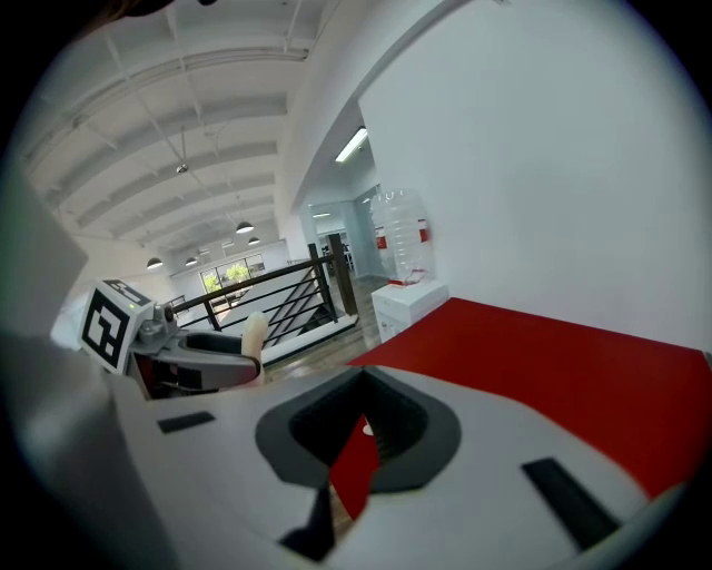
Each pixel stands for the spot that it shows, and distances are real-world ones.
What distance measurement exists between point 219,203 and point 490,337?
22.990ft

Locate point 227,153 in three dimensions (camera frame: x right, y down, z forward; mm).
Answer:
(-3135, -3143, 2821)

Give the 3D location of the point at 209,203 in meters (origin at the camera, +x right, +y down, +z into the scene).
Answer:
(-4.792, -2.600, 4.088)

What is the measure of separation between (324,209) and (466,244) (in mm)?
4776

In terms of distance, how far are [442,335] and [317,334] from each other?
6.660 feet

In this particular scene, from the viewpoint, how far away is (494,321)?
1.735 ft

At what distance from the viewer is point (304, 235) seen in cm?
427.0

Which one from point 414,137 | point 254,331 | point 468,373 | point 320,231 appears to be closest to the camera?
point 254,331

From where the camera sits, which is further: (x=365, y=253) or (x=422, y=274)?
(x=365, y=253)

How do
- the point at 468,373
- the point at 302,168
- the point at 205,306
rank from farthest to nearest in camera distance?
the point at 302,168 > the point at 205,306 > the point at 468,373

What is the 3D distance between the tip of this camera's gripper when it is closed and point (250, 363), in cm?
10.4

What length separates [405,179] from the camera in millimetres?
816

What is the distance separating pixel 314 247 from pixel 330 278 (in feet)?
3.177

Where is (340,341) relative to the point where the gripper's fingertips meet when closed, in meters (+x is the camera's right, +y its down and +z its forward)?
(-0.213, 0.714, 2.043)

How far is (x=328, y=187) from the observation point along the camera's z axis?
4433 millimetres

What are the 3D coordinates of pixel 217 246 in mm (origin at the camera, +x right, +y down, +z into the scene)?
(-4717, -1238, 4632)

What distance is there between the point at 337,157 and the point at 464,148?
3651 millimetres

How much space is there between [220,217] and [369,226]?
16.377ft

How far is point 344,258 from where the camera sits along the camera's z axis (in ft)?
7.637

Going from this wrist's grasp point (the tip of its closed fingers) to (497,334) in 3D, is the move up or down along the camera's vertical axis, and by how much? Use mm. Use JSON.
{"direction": "down", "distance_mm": 122}

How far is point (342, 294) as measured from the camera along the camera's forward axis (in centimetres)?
244.7

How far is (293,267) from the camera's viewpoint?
79.33 inches

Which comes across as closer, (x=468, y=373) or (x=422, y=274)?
(x=468, y=373)

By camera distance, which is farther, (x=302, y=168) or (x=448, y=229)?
(x=302, y=168)

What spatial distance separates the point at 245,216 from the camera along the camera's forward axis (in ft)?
16.250

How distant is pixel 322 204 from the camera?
455.7cm

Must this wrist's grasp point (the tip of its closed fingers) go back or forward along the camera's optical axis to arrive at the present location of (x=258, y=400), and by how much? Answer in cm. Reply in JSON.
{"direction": "back", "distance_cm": 5.5}
